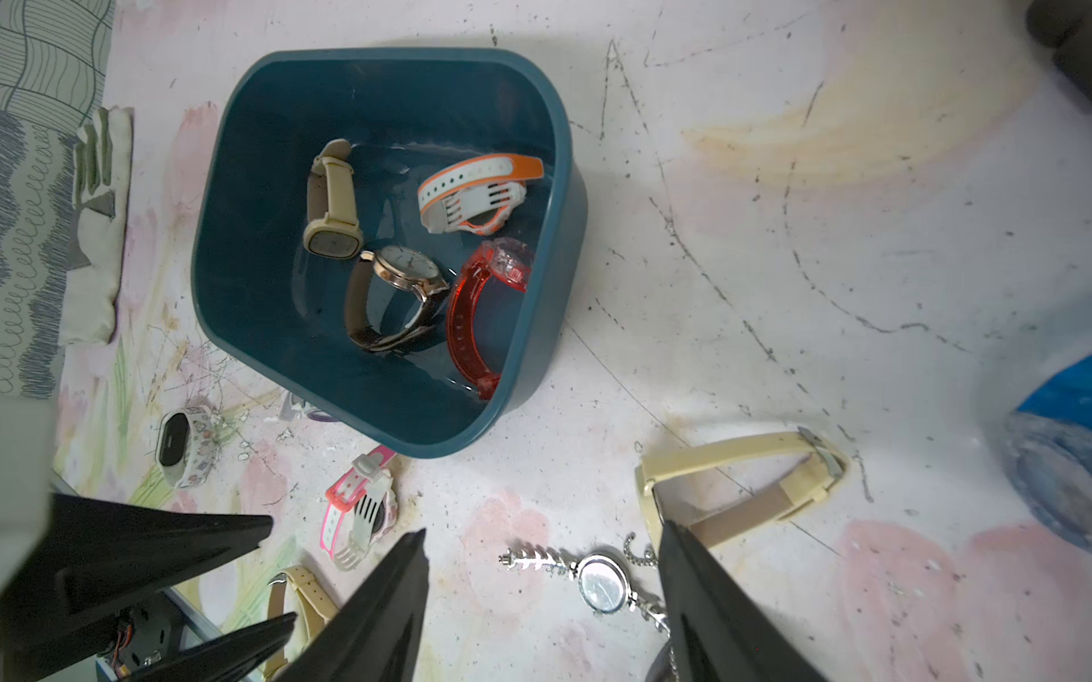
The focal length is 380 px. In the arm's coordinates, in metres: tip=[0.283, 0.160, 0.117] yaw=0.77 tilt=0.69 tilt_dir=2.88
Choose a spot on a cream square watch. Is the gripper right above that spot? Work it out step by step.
Cream square watch: pixel (738, 478)
Going straight down, the gripper lands at: (624, 468)
Gap right in the image ≈ 0.052 m
Gap up in the image ≈ 0.000 m
Image right, in the arm's axes = (cos(yaw), sin(yaw)) = (cos(0.77), sin(0.77)) = (0.718, 0.696)
Image up, in the arm's axes = (-sin(yaw), cos(yaw)) = (-0.696, 0.718)
Move = gap right × image right + gap up × image up = 0.052 × (0.718, 0.696) + 0.000 × (-0.696, 0.718) = (0.037, 0.036) m
Target = tip + move = (0.283, 0.160) + (0.037, 0.036) = (0.320, 0.196) m
Length of the move = √(0.037² + 0.036²) = 0.052 m
Lined up (within 0.02 m)? 0.052 ≥ 0.02, so no
